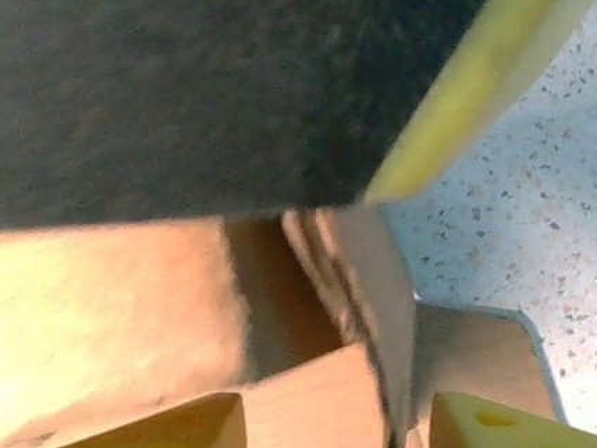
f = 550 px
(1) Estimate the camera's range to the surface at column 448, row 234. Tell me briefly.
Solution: Around 20.2 centimetres.
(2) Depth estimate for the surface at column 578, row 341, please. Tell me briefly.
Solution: I'd estimate 18.9 centimetres.
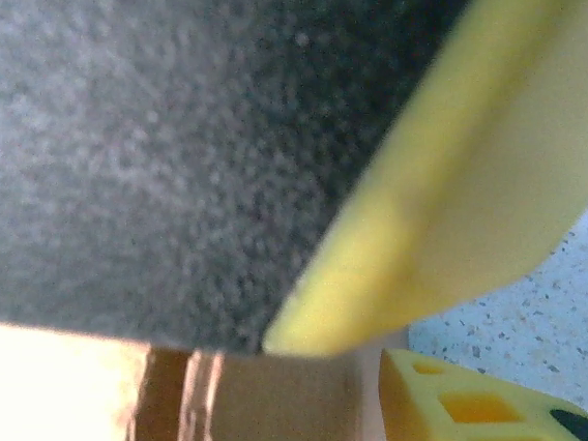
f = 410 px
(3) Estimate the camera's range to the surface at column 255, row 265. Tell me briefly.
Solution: Around 2.6 centimetres.
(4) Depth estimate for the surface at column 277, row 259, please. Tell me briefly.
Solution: I'd estimate 2.6 centimetres.
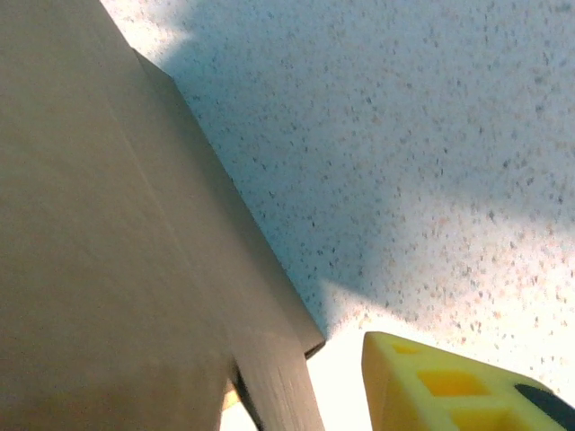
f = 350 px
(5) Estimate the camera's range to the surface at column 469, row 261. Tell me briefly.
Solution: Around 21.0 centimetres.
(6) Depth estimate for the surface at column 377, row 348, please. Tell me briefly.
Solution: I'd estimate 7.9 centimetres.
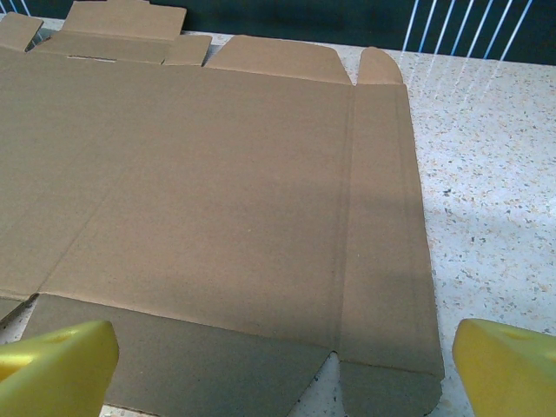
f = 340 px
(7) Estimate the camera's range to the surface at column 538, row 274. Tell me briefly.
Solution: Around 19.7 centimetres.
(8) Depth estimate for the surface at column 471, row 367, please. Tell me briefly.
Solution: I'd estimate 8.6 centimetres.
